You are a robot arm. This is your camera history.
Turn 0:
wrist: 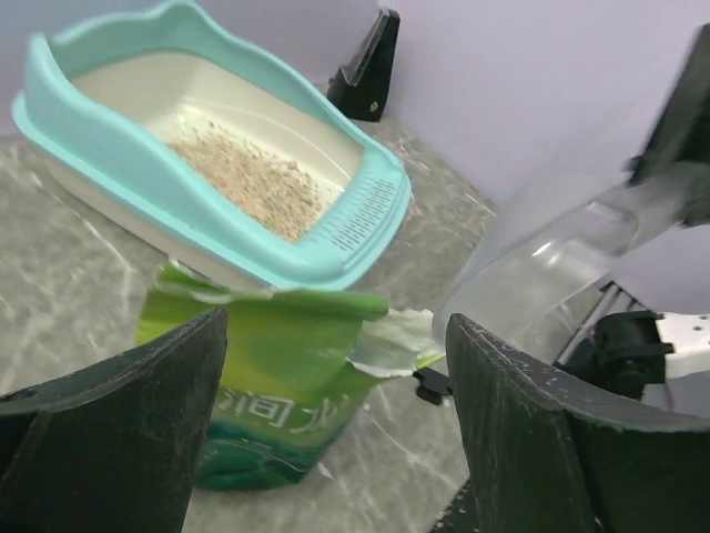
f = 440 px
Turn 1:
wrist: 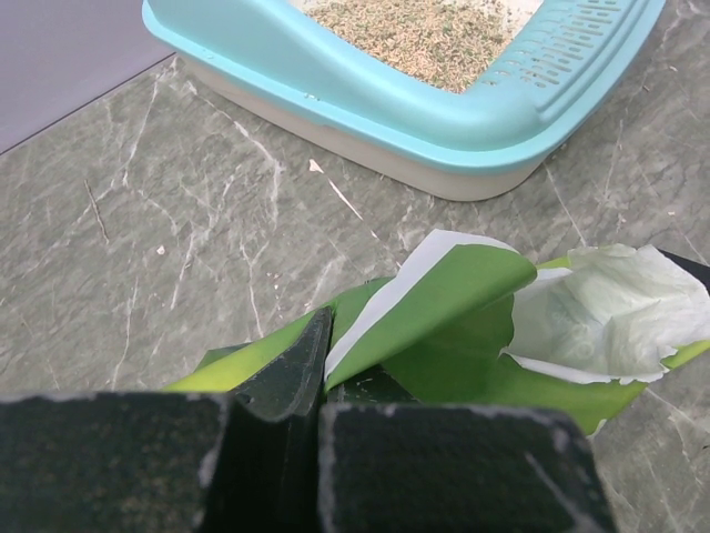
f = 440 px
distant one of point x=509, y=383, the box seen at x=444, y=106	box seen at x=444, y=106
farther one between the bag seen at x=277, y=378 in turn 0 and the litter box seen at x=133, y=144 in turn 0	litter box
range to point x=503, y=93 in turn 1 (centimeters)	30.4
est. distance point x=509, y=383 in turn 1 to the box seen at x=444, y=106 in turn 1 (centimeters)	21.8
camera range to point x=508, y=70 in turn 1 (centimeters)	32.3
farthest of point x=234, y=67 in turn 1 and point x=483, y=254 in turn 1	point x=234, y=67 in turn 1
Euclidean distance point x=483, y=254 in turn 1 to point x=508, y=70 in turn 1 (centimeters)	26.9
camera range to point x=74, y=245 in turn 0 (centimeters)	52.1
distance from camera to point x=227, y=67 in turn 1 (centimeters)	39.5
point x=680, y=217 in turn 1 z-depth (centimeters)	35.6
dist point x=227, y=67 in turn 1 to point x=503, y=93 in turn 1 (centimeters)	24.6
